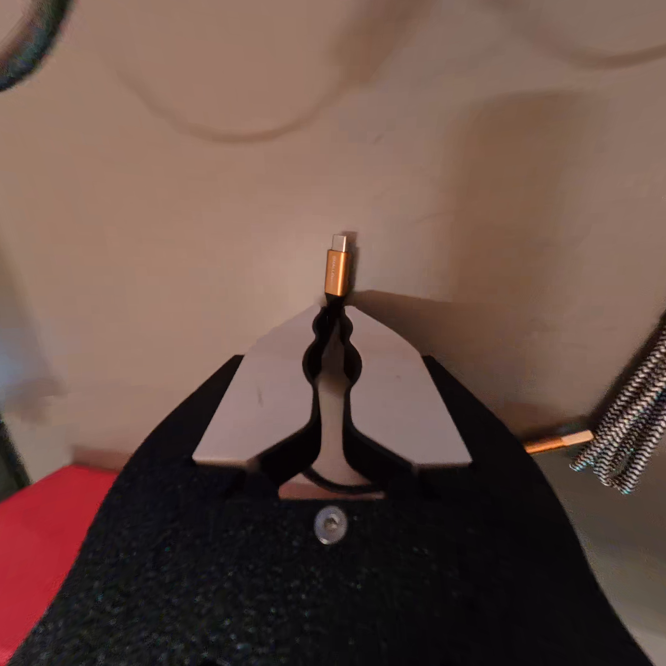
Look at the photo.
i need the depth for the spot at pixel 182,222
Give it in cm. The estimated depth of the spot at pixel 182,222 from the camera is 15.3 centimeters.
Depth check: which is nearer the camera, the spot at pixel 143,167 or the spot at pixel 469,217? Comparing how far the spot at pixel 143,167 and the spot at pixel 469,217 are from the camera, the nearer is the spot at pixel 469,217.
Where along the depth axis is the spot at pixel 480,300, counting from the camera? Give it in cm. The spot at pixel 480,300 has a depth from the camera of 13.5 centimeters.
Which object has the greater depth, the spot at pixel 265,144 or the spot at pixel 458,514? Of the two, the spot at pixel 265,144 and the spot at pixel 458,514, the farther is the spot at pixel 265,144.
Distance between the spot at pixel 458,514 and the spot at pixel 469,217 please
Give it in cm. The segment joining the spot at pixel 458,514 and the spot at pixel 469,217 has a length of 11.9 centimeters.
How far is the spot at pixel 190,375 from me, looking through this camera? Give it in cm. The z-distance from the camera to the spot at pixel 190,375 is 18.5 centimeters.
